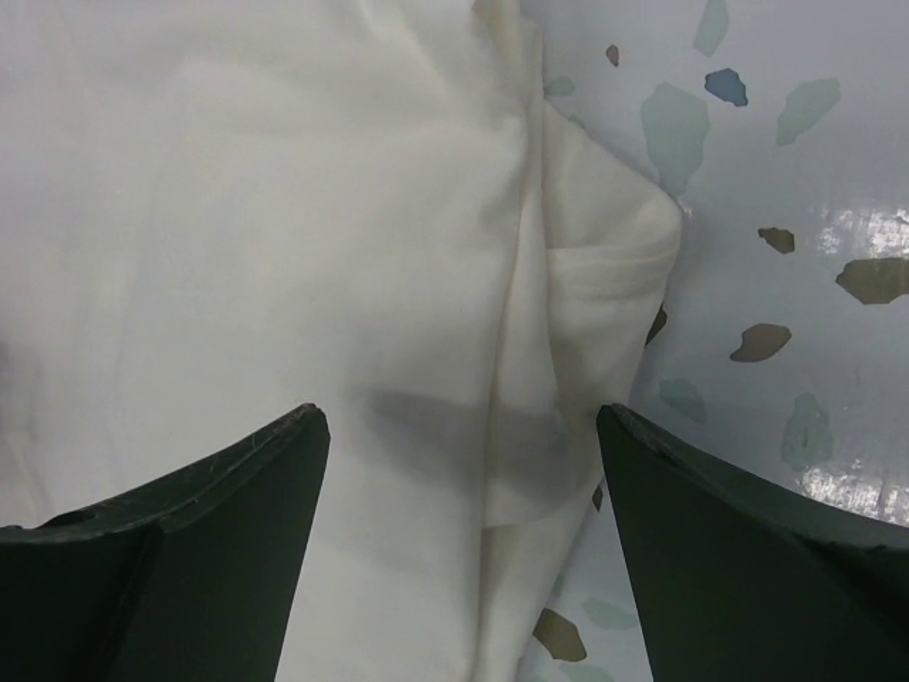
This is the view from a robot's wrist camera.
**Question:** How far is the thin fabric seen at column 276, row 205 displaced sideways from the gripper fingers?
A: left 5.7cm B: right 5.7cm
**Answer:** A

**Question:** Forward distance along the tool axis, fingertips to the thin fabric?
A: 6.3cm B: 1.3cm C: 2.9cm D: 0.6cm
**Answer:** A

